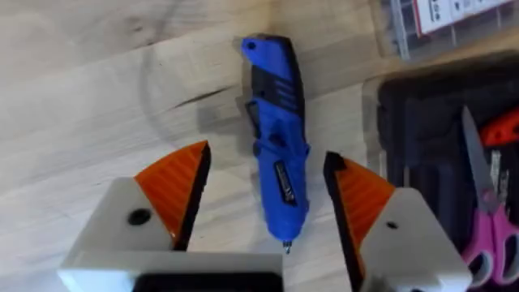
The width across the screwdriver near x=276, y=146 works out to 5 cm.
The camera is separated from the screwdriver near x=276, y=146 by 27 cm.
